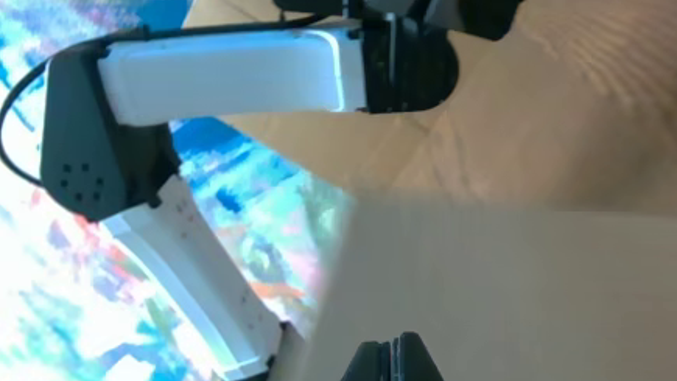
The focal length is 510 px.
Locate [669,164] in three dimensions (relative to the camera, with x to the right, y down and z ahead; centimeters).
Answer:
(23.8, -1.9, 33.9)

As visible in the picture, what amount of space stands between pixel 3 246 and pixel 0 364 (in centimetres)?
36.2

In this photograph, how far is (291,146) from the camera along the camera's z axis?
3.425 ft

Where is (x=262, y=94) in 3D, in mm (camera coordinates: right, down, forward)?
(-51, -66, 354)

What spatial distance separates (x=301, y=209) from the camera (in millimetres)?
1122

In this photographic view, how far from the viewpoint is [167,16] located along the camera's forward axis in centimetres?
95.7

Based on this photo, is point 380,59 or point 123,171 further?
point 123,171

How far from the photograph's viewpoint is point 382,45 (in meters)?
0.321

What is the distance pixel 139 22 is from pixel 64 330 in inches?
31.33

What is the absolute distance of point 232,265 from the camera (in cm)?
48.3

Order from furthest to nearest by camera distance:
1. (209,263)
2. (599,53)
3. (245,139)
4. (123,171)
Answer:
(245,139) > (599,53) > (209,263) > (123,171)

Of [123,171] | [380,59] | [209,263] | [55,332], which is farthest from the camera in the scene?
[55,332]

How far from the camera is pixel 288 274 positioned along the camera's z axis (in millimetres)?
1190

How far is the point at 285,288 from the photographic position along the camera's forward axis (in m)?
1.205

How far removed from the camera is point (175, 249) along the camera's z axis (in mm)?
434

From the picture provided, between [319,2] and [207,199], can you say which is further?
[207,199]

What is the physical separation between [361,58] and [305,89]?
46 millimetres

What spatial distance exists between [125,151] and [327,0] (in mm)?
186

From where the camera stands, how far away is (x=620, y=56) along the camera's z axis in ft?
1.546

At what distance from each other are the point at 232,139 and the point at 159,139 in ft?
2.131

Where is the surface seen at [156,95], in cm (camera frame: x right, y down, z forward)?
(-12.6, -6.6, 36.5)

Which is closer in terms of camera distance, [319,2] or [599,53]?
[319,2]

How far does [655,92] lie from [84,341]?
53.50 inches
